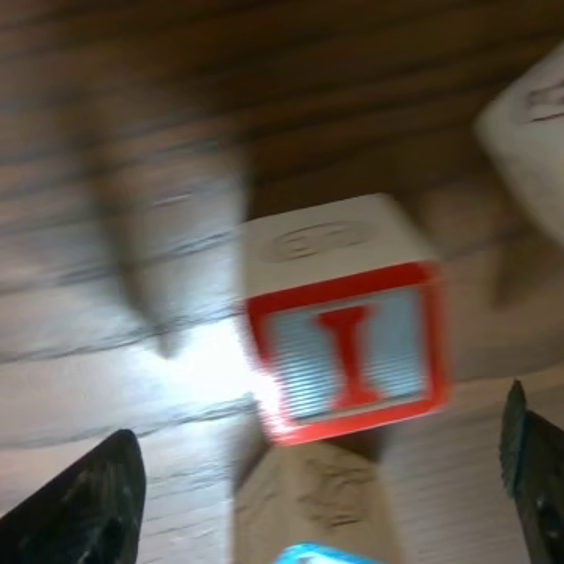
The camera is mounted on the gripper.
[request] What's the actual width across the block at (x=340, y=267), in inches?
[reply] I'd put it at 1.1 in.
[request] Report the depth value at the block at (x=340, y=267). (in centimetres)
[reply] Roughly 7.6 cm from the viewpoint.
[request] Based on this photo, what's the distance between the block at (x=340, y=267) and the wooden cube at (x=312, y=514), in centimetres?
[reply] I get 5.9 cm.
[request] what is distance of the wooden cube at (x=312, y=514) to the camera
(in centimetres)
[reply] Its depth is about 10.6 cm.
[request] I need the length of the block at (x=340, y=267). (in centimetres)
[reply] 4.1 cm.
